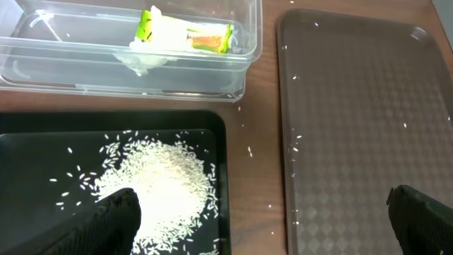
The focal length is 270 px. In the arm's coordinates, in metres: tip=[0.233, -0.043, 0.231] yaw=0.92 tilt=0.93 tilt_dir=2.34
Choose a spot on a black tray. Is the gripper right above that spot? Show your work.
Black tray: at (36, 137)
Spot straight below the gripper: (217, 227)
Offset right in the image ≈ -0.217 m
Offset up in the image ≈ 0.091 m
Image right, in the arm's axes = (cos(yaw), sin(yaw)) = (cos(0.92), sin(0.92)) = (0.606, 0.796)
Image up, in the arm's axes = (-sin(yaw), cos(yaw)) = (-0.796, 0.606)
Move = offset right × image right + offset up × image up = -0.217 × (0.606, 0.796) + 0.091 × (-0.796, 0.606) = (-0.204, -0.118) m
New position = tip + move = (0.233, -0.043) + (-0.204, -0.118) = (0.029, -0.161) m
Length of the move = √((-0.204)² + (-0.118)²) = 0.236 m
Lined up (within 0.02 m)? 0.236 ≥ 0.02, so no
